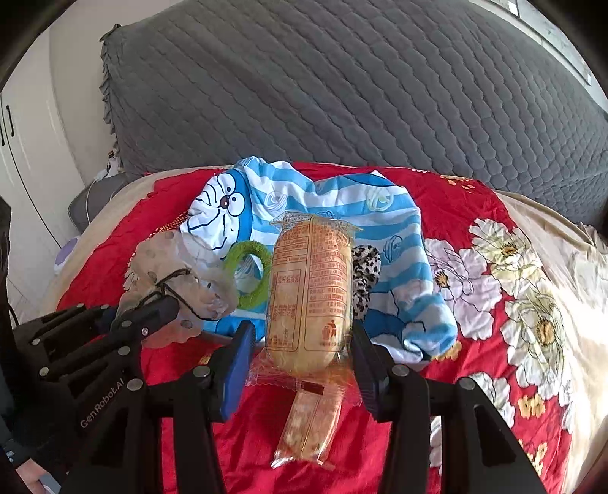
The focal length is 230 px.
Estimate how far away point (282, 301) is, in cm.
10.8
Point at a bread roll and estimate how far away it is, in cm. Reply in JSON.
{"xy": [309, 314], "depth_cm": 9.9}
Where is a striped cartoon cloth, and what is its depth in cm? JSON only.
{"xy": [408, 318], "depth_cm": 19.7}
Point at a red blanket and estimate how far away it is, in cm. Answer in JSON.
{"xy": [467, 227], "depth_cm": 30.6}
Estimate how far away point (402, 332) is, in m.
0.19
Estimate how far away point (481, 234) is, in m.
0.29
